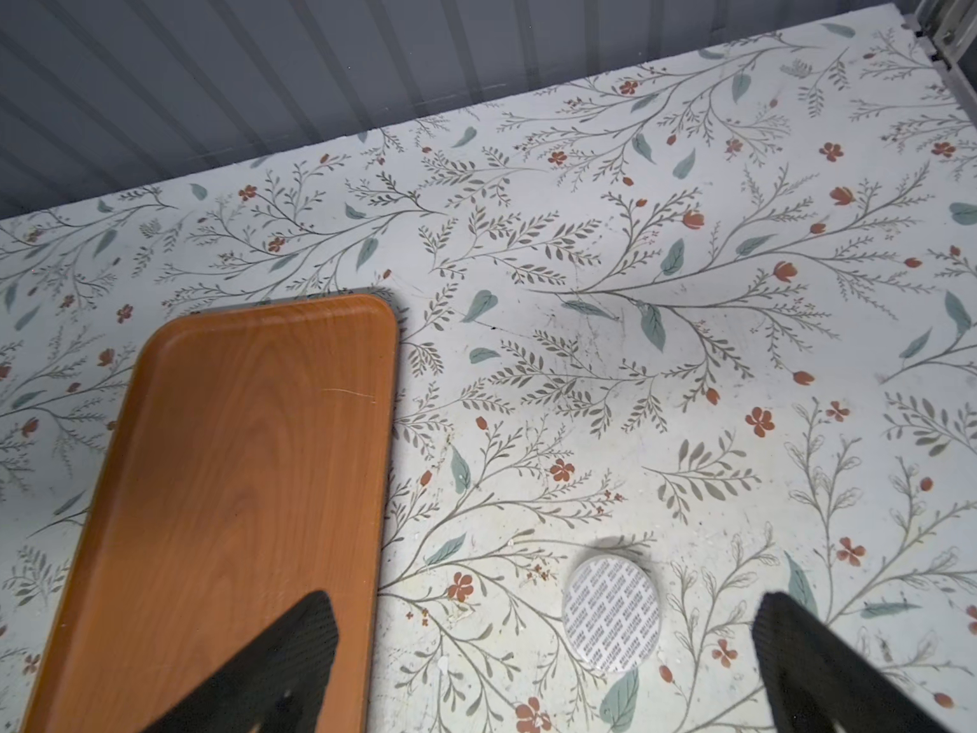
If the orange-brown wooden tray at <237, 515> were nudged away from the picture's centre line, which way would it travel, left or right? Left
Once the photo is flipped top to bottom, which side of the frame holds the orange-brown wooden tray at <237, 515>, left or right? Left
